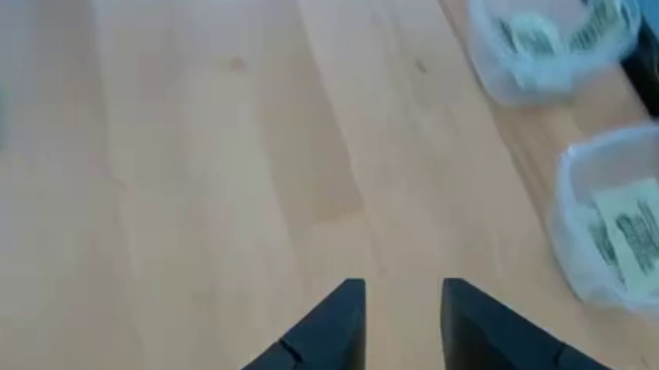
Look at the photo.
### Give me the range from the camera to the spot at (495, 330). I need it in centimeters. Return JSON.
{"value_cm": 8}

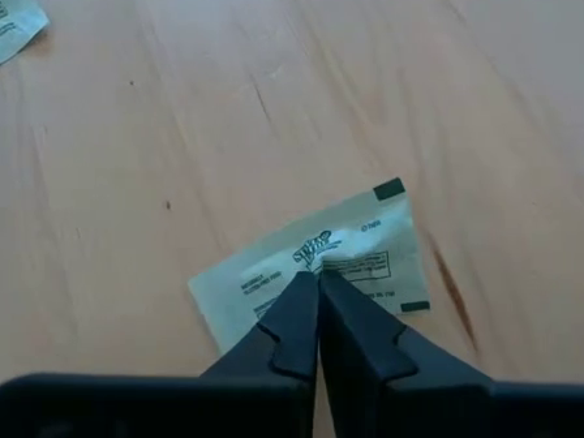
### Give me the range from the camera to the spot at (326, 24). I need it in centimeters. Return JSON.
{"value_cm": 14}

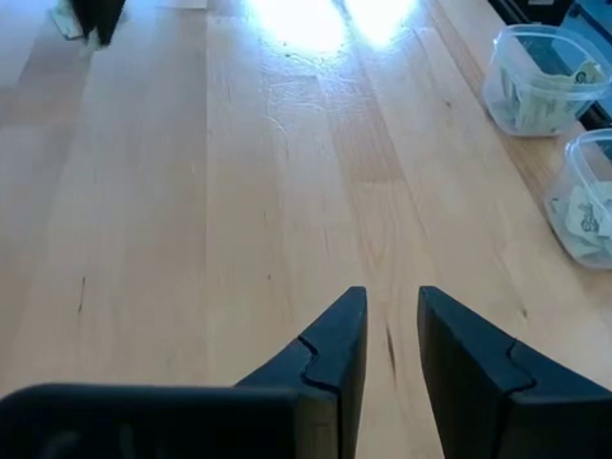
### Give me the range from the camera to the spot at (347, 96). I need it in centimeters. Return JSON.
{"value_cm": 36}

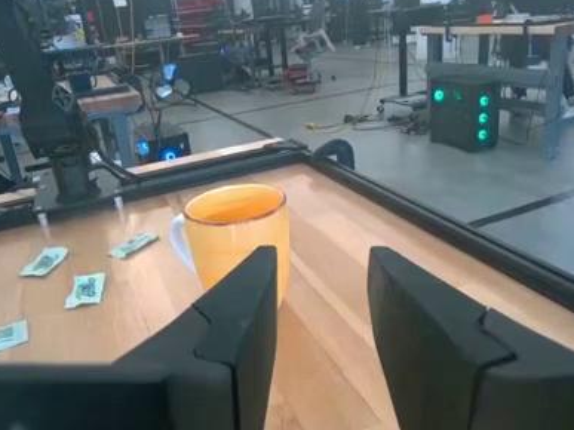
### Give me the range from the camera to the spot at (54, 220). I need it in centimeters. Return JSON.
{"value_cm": 69}

